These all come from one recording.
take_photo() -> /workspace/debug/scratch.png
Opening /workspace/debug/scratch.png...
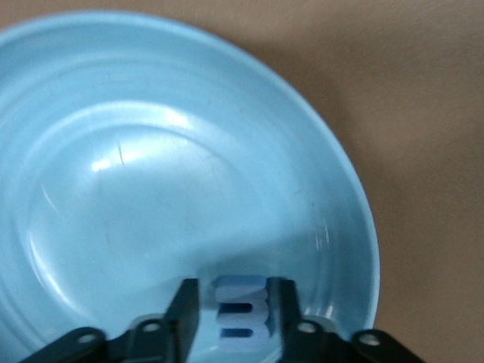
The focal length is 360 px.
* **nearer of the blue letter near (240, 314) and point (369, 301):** Point (369, 301).
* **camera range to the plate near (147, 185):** 0.155 m.
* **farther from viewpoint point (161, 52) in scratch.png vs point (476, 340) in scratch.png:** Point (476, 340) in scratch.png.
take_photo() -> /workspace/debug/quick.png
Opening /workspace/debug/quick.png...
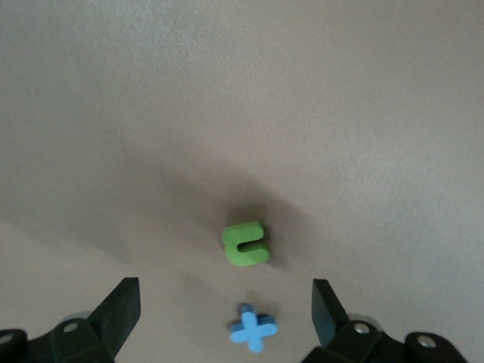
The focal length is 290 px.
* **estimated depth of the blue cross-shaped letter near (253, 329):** 0.181 m.
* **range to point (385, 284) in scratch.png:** 0.156 m.
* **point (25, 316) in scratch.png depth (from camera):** 0.177 m.
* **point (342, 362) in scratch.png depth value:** 0.106 m.
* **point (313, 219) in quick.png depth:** 0.171 m.
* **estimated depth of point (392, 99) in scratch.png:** 0.136 m.
